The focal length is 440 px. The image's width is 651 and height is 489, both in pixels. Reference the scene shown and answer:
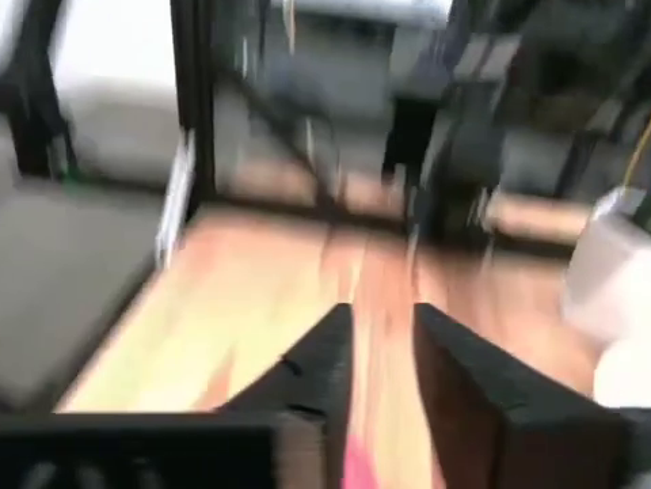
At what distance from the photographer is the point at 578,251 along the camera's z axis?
51.3cm

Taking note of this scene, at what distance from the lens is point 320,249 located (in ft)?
2.07

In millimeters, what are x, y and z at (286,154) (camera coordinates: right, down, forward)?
(-54, -128, 628)

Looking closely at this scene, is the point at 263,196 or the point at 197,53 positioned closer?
the point at 197,53

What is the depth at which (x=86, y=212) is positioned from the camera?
25.66 inches

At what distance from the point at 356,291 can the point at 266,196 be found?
0.24 metres

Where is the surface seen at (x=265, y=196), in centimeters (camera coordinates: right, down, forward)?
(-9.5, -7.7, 71.0)

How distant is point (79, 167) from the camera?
0.71 meters

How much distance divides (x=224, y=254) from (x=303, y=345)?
533 mm

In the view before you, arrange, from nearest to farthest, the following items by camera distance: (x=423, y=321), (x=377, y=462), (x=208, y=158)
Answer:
(x=423, y=321) < (x=377, y=462) < (x=208, y=158)

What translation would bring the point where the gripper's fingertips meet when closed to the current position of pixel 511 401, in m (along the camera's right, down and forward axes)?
(0.010, 0.003, -0.049)

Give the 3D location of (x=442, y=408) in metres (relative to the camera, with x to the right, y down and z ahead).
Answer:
(0.023, 0.031, 0.084)

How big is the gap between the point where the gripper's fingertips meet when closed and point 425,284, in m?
0.49

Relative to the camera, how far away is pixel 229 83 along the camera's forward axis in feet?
1.88

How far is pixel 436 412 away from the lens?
0.287 ft

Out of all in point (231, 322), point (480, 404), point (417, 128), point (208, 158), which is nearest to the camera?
point (480, 404)

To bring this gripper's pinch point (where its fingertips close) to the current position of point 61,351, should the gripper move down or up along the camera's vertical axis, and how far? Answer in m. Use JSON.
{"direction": "down", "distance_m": 0.085}

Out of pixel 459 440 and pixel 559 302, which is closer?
pixel 459 440

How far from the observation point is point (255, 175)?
2.528 feet

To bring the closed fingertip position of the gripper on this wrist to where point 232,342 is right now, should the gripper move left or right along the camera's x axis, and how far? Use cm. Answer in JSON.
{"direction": "left", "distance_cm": 11.3}

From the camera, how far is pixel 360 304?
0.54 m

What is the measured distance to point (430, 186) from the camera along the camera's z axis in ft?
1.96

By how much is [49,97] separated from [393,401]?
613 millimetres

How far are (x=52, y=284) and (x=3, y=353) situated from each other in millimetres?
104

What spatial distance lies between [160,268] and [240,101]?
240mm

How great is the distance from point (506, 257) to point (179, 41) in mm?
531

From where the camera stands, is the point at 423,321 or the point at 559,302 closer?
the point at 423,321
